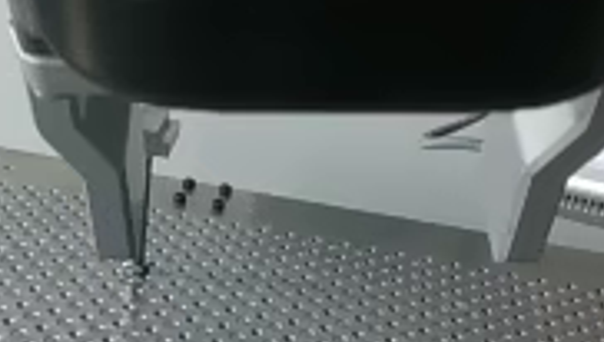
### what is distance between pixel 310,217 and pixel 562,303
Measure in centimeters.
about 19.3 cm

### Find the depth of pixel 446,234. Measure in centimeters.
about 76.7 cm

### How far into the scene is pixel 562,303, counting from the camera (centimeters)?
about 69.1 cm

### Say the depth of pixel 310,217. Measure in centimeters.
about 76.6 cm

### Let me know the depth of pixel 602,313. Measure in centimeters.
about 68.5 cm

